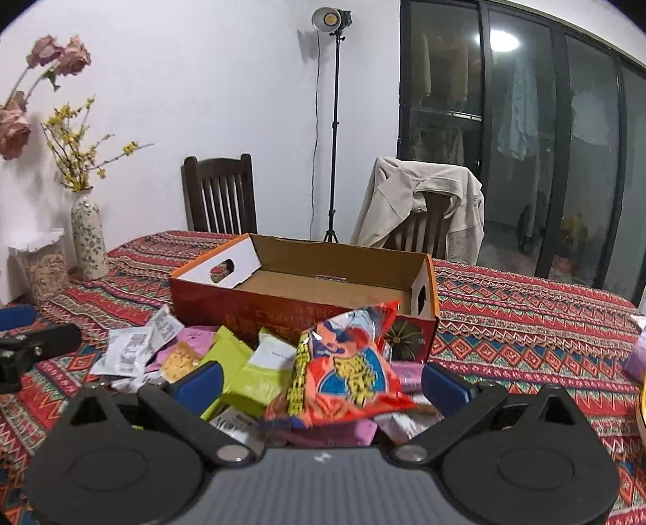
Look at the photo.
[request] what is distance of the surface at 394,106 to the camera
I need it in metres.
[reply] 1.73 m
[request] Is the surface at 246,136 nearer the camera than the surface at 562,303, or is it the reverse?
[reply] The surface at 562,303
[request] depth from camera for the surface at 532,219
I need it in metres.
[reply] 1.98 m
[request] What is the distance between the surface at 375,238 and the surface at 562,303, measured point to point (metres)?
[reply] 0.89 m
